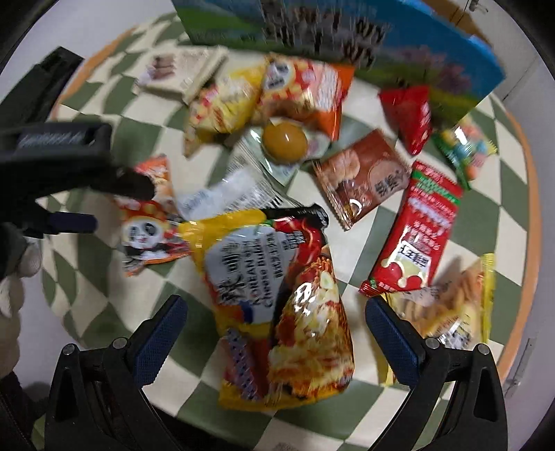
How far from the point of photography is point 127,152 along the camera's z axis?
0.676ft

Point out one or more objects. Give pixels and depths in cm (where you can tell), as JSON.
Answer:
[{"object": "brown biscuit packet", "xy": [364, 173], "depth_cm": 19.1}, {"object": "green-and-cream checked cloth", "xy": [364, 243], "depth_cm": 19.8}, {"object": "sealed egg", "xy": [284, 142]}, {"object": "blue box", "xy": [347, 45]}, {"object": "small panda packet", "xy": [149, 239]}, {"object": "yellow noodle bag", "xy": [288, 298]}]

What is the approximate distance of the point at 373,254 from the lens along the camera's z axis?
196mm

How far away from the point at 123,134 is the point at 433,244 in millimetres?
395

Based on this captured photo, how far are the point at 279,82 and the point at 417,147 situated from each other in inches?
6.36

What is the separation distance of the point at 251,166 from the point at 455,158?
0.781ft

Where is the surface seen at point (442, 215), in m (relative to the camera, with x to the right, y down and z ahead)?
(0.172, -0.021, 0.178)

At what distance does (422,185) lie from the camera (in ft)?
0.604

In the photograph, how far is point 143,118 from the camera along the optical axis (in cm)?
20.8

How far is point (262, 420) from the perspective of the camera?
0.187m

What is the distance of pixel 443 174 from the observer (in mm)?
180

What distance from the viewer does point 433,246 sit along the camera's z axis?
0.178 m

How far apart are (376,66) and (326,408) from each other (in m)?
0.380

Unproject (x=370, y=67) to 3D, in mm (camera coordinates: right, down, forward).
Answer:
(99, -184, 164)

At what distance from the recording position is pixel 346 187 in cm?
19.3
